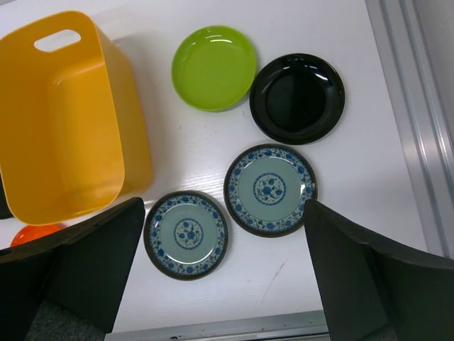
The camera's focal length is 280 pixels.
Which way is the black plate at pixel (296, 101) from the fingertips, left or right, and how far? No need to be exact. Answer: right: 11 cm
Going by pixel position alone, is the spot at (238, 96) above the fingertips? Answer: yes
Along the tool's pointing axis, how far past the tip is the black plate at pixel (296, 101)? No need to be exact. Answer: approximately 30 cm
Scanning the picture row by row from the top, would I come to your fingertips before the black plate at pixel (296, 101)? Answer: no
